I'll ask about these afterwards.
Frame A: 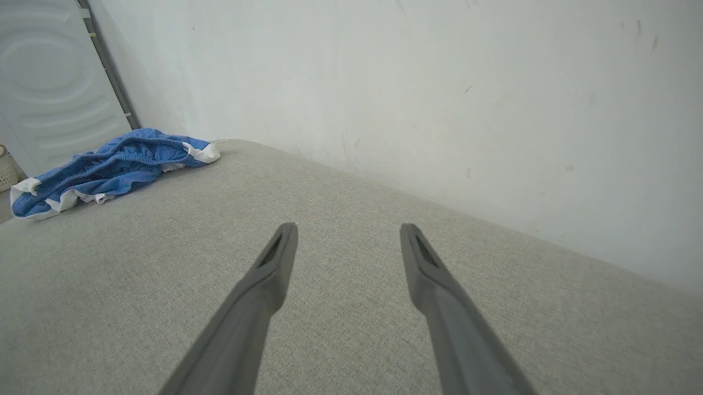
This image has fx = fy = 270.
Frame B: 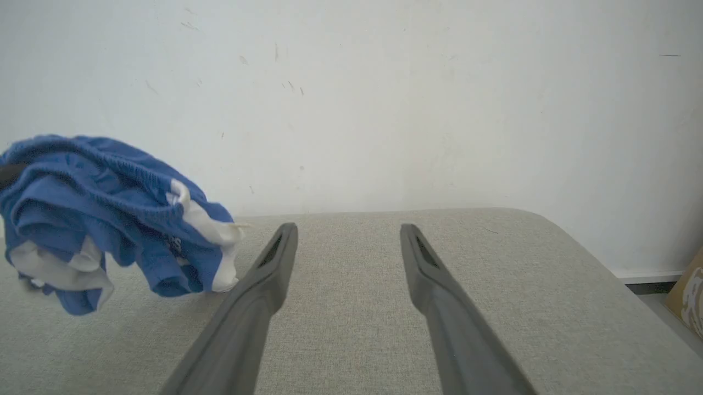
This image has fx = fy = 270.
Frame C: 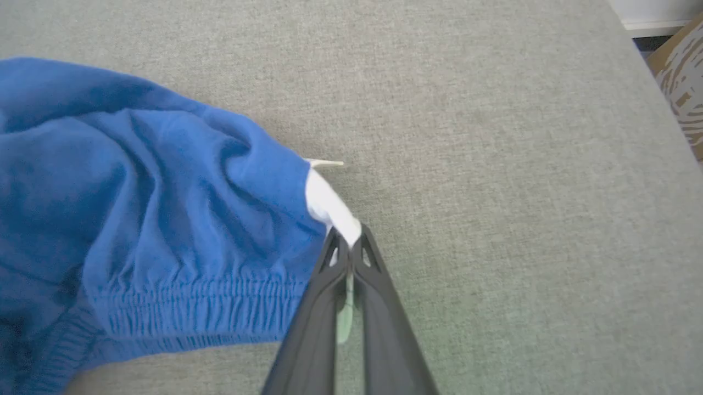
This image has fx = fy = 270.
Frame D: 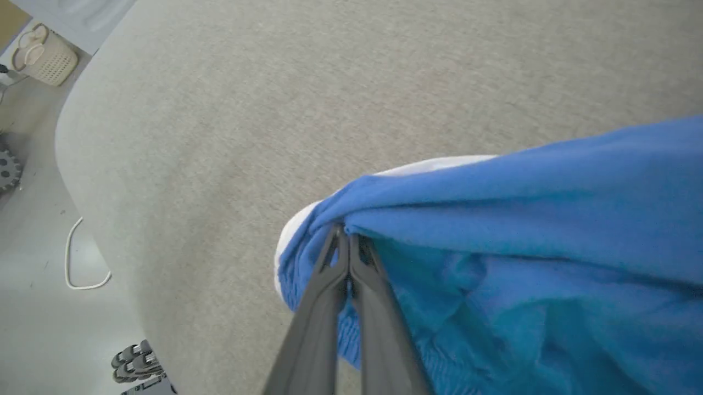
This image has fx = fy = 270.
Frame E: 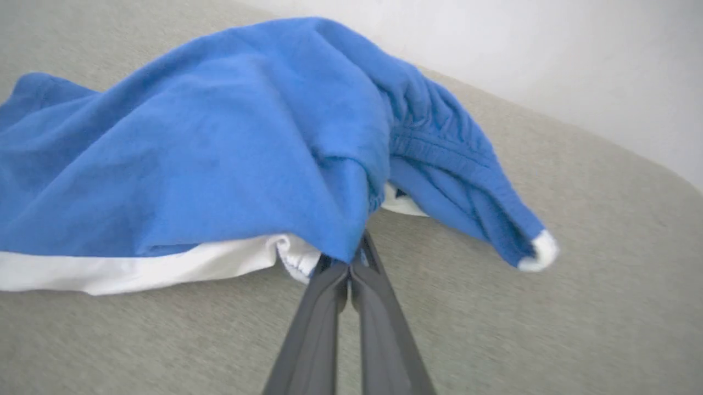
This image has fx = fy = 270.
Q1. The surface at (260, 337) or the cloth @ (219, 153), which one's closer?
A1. The cloth @ (219, 153) sits closer.

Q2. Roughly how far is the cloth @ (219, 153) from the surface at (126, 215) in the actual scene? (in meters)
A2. 0.068 m

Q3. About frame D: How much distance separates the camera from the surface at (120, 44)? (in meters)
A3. 0.340 m.

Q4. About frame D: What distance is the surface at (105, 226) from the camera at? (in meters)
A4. Around 0.245 m.

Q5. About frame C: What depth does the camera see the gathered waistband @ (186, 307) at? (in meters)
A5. 0.118 m or so.

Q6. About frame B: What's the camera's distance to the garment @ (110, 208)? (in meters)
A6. I'd estimate 0.182 m.

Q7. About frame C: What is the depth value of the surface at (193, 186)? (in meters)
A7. Approximately 0.128 m.

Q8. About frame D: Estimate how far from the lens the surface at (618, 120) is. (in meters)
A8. Close to 0.123 m.

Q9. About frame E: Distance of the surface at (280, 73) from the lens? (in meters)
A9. The depth is 0.132 m.

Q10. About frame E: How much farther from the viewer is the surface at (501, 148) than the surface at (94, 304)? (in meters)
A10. The gap is 0.080 m.

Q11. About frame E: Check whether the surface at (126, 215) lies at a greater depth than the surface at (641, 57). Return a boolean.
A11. false

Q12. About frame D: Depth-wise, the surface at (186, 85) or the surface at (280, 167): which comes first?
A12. The surface at (280, 167) is nearer.

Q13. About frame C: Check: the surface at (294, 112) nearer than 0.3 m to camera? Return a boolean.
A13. true

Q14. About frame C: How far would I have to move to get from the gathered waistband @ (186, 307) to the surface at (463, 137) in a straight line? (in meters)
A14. 0.157 m or so.

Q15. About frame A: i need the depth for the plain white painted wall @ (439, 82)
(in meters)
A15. Maybe 0.405 m.

